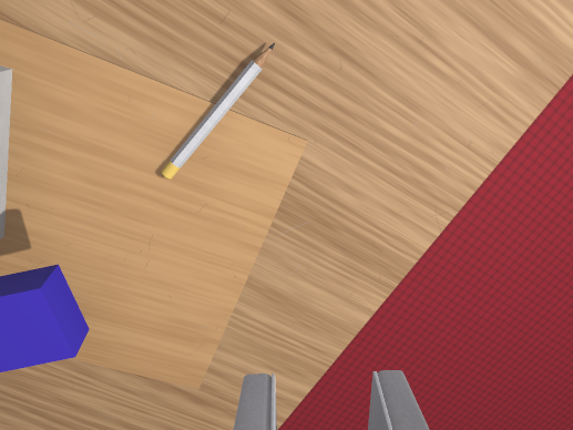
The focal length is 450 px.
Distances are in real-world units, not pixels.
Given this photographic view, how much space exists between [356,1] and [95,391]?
0.349m

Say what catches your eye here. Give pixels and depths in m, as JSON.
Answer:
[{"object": "block", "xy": [4, 325], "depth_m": 0.297}, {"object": "pencil", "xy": [216, 113], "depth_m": 0.275}]

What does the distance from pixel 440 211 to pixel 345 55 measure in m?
0.129

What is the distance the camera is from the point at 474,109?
0.972 ft

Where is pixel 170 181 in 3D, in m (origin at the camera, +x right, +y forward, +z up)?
(-0.076, 0.297, 0.022)

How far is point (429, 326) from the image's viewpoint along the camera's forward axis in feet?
3.839

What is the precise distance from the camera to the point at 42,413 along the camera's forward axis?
373mm

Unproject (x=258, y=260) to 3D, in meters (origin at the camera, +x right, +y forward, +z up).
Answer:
(-0.020, 0.330, -0.034)

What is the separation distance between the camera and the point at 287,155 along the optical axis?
0.296 metres

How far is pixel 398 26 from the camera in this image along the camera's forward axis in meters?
0.272

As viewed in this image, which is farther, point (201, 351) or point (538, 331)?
point (538, 331)

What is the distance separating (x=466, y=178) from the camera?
0.316 metres

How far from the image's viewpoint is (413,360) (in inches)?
47.80

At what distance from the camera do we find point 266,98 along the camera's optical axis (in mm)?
283

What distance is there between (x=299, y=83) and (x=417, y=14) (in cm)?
8.0

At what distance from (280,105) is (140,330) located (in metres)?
0.199
